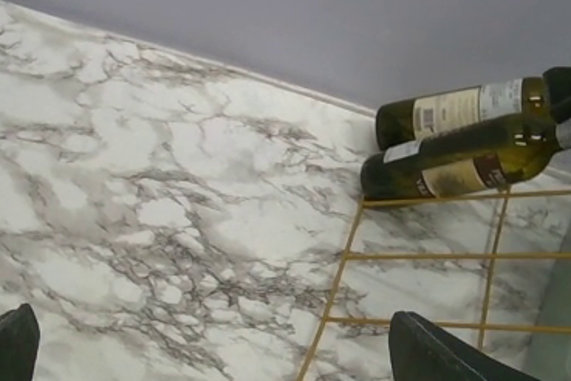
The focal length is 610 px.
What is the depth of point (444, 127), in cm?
72.5
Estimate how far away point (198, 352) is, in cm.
60.7
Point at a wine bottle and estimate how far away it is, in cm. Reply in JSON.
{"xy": [505, 151], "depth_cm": 63.4}
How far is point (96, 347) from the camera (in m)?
0.579
